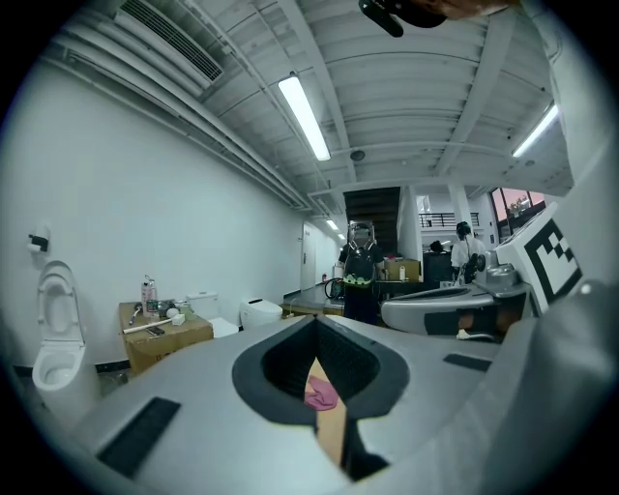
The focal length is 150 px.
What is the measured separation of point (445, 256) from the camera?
2076 millimetres

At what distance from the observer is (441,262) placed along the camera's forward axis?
209.4 centimetres

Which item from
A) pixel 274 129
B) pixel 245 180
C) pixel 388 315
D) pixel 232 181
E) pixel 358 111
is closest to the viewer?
pixel 388 315

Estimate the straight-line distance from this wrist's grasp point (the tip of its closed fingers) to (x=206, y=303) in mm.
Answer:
1739

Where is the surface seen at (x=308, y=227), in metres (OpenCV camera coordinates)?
(-0.126, -0.518, 4.469)

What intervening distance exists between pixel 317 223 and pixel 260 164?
3293 millimetres

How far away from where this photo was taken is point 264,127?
157.2 centimetres

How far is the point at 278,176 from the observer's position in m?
2.216

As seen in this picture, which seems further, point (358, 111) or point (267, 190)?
point (267, 190)

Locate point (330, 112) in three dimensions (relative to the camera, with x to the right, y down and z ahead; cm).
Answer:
(21.5, -156.4, 137.1)

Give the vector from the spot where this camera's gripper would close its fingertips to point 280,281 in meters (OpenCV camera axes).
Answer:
(-0.677, 0.729, 2.833)

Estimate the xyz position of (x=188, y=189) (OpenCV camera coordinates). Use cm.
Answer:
(-137.5, -60.5, 127.4)

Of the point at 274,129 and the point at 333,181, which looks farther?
the point at 333,181

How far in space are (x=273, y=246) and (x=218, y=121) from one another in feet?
7.064

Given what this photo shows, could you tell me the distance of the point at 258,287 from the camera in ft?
7.626

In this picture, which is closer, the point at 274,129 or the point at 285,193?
the point at 274,129

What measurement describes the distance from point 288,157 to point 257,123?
2.559 feet

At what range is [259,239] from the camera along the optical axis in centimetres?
241.9

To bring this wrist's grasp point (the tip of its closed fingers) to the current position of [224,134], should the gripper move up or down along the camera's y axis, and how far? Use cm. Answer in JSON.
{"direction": "up", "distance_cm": 136.2}

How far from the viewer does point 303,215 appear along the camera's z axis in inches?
166.24

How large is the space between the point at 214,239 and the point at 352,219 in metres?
3.093

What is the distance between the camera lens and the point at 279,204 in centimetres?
301.1

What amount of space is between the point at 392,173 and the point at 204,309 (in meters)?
3.575

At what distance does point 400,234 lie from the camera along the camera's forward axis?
3434mm

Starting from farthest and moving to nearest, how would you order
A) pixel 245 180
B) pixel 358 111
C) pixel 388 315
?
pixel 245 180, pixel 358 111, pixel 388 315

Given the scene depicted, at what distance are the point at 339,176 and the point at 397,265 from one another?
197.1 centimetres

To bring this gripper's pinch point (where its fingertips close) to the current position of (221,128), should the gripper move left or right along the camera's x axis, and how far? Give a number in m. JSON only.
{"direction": "left", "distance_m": 0.981}
